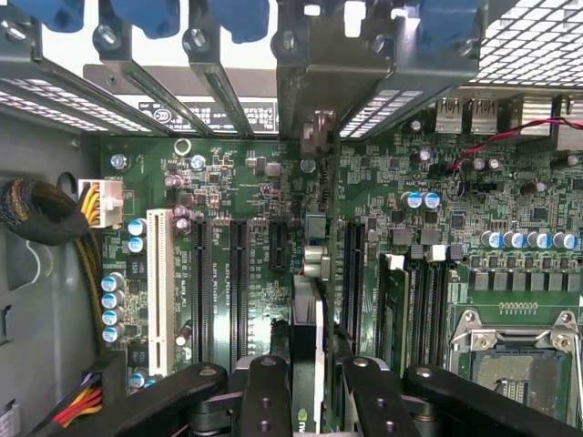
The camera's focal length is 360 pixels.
Of pixel [97, 222] and pixel [479, 356], the camera is farther from pixel [479, 356].
Looking through the camera, pixel [277, 253] is about 19.2 cm away.
Between pixel [266, 226] and pixel [471, 34], the object deeper in the scene is pixel [266, 226].
Along the camera's viewing axis, pixel [99, 76] is 9.6 cm out.
